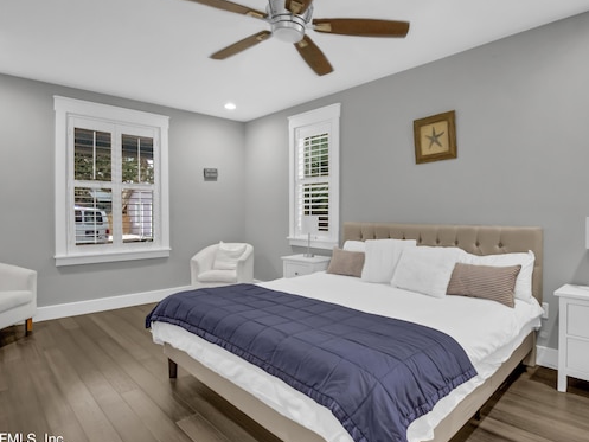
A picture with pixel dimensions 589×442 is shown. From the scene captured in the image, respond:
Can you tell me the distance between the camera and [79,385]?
2844mm

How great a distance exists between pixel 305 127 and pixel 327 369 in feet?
13.1

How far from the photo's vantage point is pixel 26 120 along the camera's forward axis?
4279 mm

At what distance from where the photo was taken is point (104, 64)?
3.80 meters

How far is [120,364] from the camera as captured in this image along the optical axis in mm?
3204

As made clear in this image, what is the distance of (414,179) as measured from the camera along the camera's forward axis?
3.85m

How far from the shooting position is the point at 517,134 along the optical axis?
307 centimetres

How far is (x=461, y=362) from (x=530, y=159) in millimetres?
2069

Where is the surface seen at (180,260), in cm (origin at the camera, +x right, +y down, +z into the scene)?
(-166, 56, 549)

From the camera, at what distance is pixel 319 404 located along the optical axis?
1.59m

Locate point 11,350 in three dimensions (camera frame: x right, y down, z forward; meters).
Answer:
(-2.61, 1.19, 3.57)

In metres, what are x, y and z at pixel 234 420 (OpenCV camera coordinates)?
(-0.37, 1.24, 2.36)

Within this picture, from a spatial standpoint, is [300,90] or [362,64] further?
[300,90]

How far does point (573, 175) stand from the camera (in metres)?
2.79

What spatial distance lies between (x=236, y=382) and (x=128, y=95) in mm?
4146

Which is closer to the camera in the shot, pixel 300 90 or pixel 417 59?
pixel 417 59

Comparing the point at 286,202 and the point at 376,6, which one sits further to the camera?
the point at 286,202

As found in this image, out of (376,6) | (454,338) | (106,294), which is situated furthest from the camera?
(106,294)

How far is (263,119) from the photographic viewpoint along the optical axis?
5776mm

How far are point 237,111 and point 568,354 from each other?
15.9ft

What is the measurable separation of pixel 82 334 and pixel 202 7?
3346mm

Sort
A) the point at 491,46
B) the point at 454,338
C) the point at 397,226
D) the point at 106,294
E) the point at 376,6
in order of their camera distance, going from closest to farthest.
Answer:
the point at 454,338
the point at 376,6
the point at 491,46
the point at 397,226
the point at 106,294

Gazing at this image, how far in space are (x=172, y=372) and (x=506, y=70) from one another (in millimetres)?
3755
